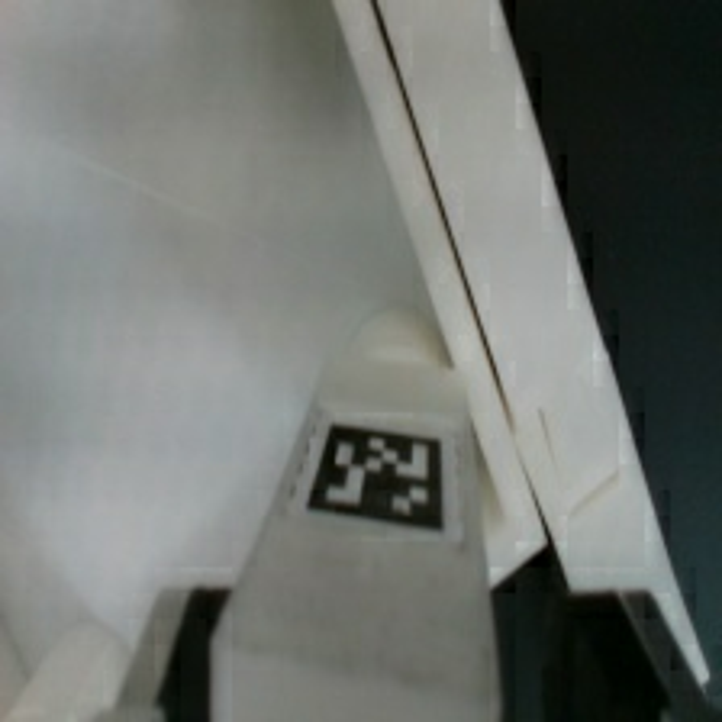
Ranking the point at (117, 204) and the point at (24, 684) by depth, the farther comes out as the point at (24, 684).
